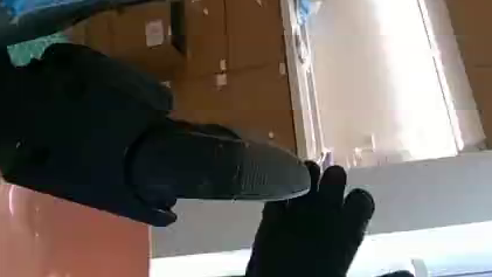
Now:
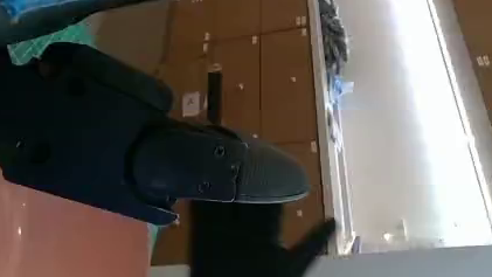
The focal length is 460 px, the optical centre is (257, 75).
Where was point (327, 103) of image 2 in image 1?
[295, 24]
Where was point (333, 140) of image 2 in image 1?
[301, 61]
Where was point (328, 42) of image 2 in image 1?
out of view
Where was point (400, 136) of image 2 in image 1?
[367, 53]
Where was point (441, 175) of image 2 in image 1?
[407, 90]
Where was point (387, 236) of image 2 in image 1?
[357, 150]
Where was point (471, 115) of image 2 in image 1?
[437, 29]
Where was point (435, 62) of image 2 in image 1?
out of view
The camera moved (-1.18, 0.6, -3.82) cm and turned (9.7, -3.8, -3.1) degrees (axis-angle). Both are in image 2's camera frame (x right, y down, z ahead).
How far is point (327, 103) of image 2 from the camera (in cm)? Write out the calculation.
Match in image 1: (295, 24)
Lens distortion: small
Corrected for the turn = (295, 24) rotated by (-9.7, 3.8, 3.1) degrees = (326, 105)
Shift in y = 105 - 103 = 2 px, too small to triangulate
Depth: about 210.0 cm
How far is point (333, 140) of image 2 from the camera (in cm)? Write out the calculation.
Match in image 1: (301, 61)
Lens distortion: small
Corrected for the turn = (301, 61) rotated by (-9.7, 3.8, 3.1) degrees = (331, 143)
Shift in y = 143 - 140 = 3 px, too small to triangulate
Depth: about 202.2 cm
